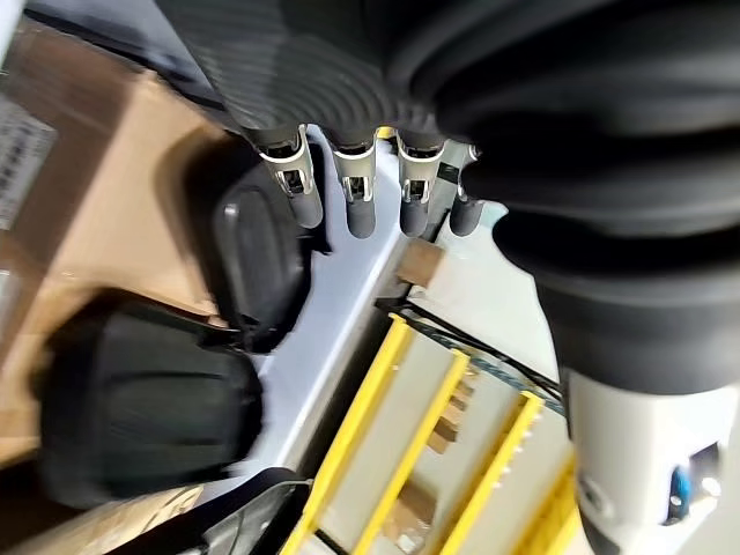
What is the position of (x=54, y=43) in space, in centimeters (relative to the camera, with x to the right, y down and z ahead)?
(-19.2, -15.1, 21.2)

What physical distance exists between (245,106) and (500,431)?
1505mm

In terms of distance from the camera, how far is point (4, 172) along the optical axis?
21.8 cm

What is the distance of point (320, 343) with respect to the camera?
488 millimetres

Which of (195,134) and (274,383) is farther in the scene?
(274,383)

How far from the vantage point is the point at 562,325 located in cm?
6.3

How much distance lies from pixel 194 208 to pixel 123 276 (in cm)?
7.1

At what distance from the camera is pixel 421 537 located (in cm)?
143.7

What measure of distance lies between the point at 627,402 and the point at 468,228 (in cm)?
10.9

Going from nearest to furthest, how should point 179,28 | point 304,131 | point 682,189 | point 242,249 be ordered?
1. point 682,189
2. point 179,28
3. point 304,131
4. point 242,249

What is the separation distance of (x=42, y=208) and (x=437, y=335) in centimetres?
133.8

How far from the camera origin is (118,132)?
0.221 meters

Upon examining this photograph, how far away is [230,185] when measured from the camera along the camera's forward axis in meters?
0.290

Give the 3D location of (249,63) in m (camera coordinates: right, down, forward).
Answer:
(-0.026, -0.047, 0.073)

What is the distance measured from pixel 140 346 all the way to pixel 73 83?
18.9 centimetres

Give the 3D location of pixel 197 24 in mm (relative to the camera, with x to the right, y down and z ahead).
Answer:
(-33, -49, 66)

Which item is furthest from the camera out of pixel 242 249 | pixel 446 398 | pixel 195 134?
pixel 446 398

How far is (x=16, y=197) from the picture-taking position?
215 millimetres

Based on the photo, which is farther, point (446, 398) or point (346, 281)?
point (446, 398)

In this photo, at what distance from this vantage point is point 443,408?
140.8cm

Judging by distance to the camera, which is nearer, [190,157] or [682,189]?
[682,189]

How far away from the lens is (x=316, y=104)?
83 millimetres

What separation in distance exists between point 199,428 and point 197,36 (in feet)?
1.310
